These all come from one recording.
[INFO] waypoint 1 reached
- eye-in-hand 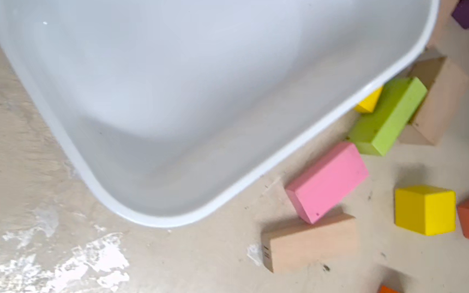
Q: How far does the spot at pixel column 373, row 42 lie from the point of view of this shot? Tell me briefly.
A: Its depth is about 27 cm.
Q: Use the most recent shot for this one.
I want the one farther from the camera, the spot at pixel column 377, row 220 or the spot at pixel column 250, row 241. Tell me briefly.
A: The spot at pixel column 377, row 220 is deeper.
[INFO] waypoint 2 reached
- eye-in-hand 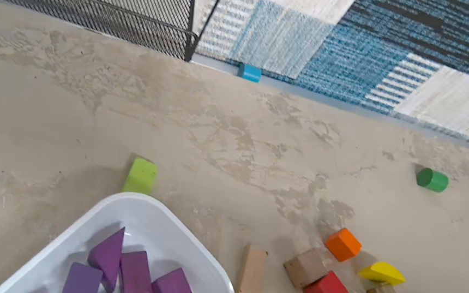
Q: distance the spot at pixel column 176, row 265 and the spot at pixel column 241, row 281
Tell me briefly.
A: About 8 cm, straight-line.
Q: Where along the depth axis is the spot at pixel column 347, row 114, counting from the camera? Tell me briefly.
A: 64 cm from the camera.
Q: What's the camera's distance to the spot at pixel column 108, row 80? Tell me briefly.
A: Roughly 46 cm from the viewpoint.
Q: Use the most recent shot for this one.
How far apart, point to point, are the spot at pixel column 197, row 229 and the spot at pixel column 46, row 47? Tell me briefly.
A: Close to 29 cm.
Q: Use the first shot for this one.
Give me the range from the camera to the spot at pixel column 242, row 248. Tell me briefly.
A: It's roughly 27 cm from the lens.
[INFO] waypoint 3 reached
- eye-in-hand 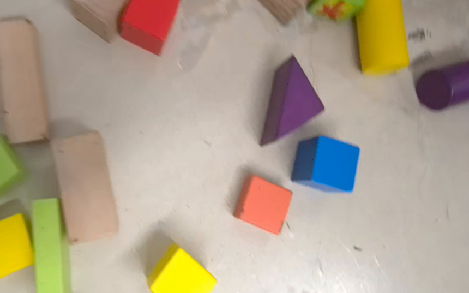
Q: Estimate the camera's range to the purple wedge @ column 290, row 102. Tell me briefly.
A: 24 cm.
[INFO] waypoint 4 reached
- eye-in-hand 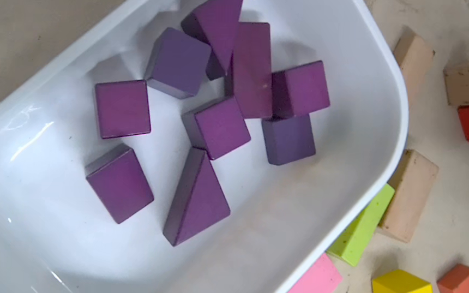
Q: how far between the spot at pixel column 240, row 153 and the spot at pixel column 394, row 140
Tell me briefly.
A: roughly 9 cm
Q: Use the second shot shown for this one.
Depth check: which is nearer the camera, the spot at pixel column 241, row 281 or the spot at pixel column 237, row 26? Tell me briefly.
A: The closer one is the spot at pixel column 241, row 281.
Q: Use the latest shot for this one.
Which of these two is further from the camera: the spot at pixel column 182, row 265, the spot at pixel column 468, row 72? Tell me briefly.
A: The spot at pixel column 468, row 72 sits farther back.
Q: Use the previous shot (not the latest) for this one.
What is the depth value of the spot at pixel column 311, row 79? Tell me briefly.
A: Close to 28 cm.
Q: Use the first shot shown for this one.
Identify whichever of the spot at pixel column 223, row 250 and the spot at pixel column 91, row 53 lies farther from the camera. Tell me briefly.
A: The spot at pixel column 223, row 250 is the more distant one.
